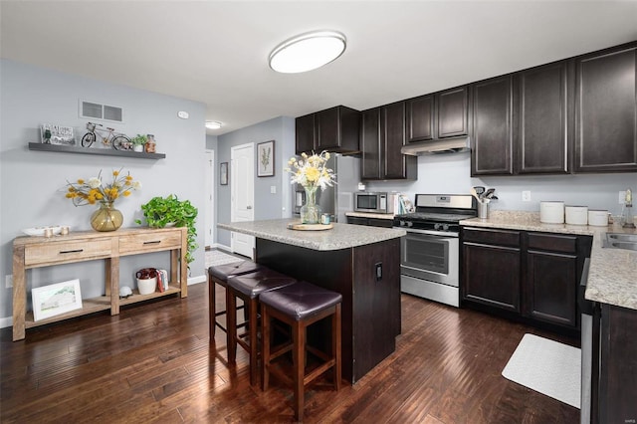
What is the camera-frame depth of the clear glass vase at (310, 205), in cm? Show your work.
Opposite edges: (310, 186), (310, 224)
Actual span parallel to the image plane ≈ 29.5 cm
Span in pixels = 224 − 186 = 38 px
Focal length ≈ 300 px
Depth = focal length × actual span ÷ span in pixels = 300 × 29.5 ÷ 38 = 232.9 cm
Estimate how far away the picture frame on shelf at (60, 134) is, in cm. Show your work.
Opposite edges: (40, 133), (75, 137)
Actual span parallel to the image plane ≈ 34.1 cm
Span in pixels = √((75 − 40)² + (137 − 133)²) = 35 px
Depth = focal length × actual span ÷ span in pixels = 300 × 34.1 ÷ 35 = 292.3 cm
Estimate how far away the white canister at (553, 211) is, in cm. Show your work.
Opposite edges: (539, 212), (564, 212)
Actual span parallel to the image plane ≈ 24.2 cm
Span in pixels = 564 − 539 = 25 px
Depth = focal length × actual span ÷ span in pixels = 300 × 24.2 ÷ 25 = 290.4 cm
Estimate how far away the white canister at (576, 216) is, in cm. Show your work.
Opposite edges: (564, 215), (588, 215)
Actual span parallel to the image plane ≈ 21.3 cm
Span in pixels = 588 − 564 = 24 px
Depth = focal length × actual span ÷ span in pixels = 300 × 21.3 ÷ 24 = 266.2 cm
